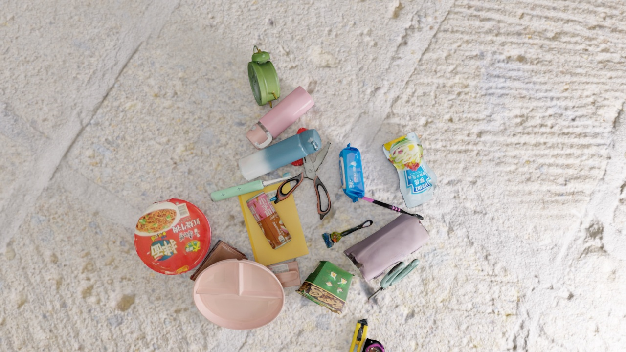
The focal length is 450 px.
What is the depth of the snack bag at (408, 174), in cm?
122.0
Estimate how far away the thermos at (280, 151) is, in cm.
116.2
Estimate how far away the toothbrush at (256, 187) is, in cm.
118.3
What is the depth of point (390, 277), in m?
1.135
